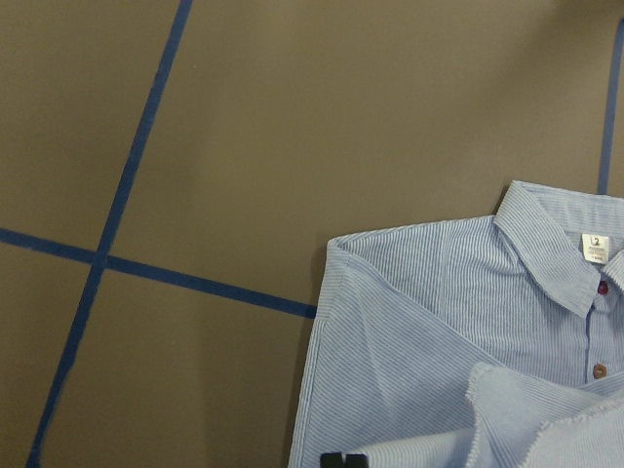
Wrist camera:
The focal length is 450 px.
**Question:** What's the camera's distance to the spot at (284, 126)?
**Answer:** 0.375 meters

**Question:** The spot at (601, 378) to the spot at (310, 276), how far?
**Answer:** 0.256 meters

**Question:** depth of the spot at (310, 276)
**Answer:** 0.359 meters

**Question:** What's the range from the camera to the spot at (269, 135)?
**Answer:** 0.372 meters

